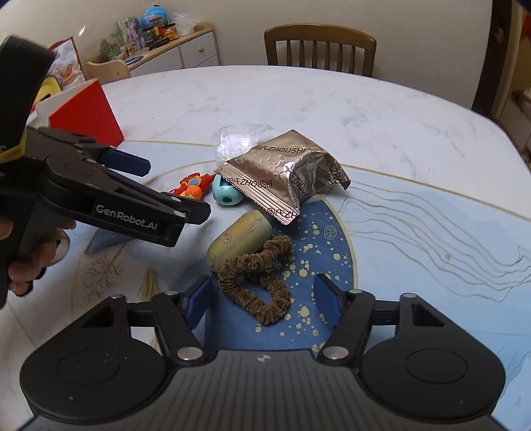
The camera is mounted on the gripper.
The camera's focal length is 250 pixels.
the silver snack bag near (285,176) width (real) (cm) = 7.0
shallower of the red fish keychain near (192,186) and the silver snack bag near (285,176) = silver snack bag
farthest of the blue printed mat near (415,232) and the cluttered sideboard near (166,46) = cluttered sideboard
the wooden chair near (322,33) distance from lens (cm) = 73.6
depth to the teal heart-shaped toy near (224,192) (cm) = 20.2
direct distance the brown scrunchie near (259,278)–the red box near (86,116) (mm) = 299
